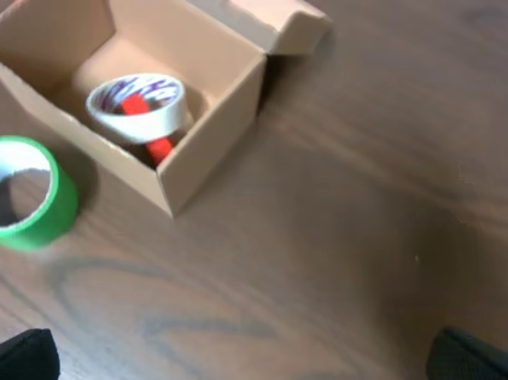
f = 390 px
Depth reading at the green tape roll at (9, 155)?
346 mm
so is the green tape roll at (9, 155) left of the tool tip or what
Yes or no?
yes
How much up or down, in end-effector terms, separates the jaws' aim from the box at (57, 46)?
up 64 mm
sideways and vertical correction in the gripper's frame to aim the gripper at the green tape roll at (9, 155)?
left 207 mm / down 24 mm
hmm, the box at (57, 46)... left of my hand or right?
left
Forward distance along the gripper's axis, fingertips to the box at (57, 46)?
329 mm
